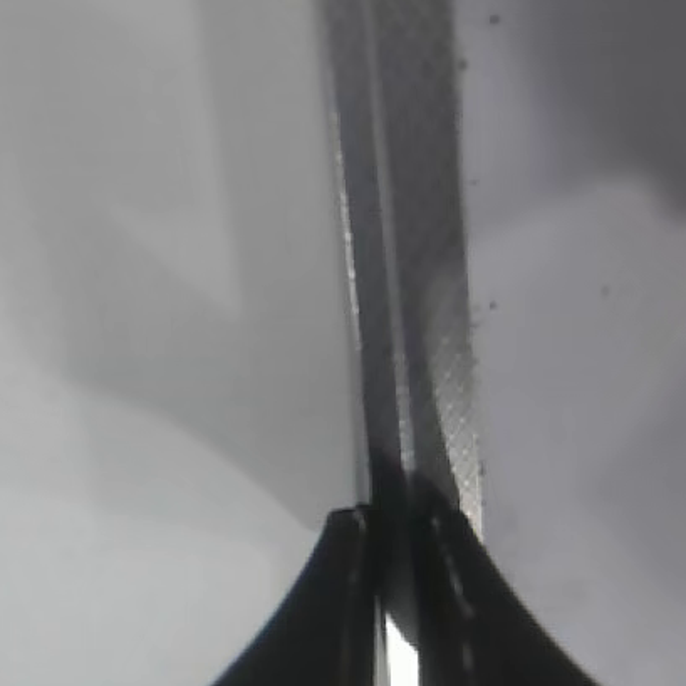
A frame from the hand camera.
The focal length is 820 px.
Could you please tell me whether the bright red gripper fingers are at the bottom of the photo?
There are gripper fingers at the bottom, but they are black rather than bright red.

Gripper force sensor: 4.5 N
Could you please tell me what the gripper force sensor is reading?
4.5 N

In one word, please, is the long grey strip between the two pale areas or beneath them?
Between

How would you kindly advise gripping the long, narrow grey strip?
Gently, by its long edges.

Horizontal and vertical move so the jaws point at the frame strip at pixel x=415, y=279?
right by 0.2 cm, up by 3.9 cm

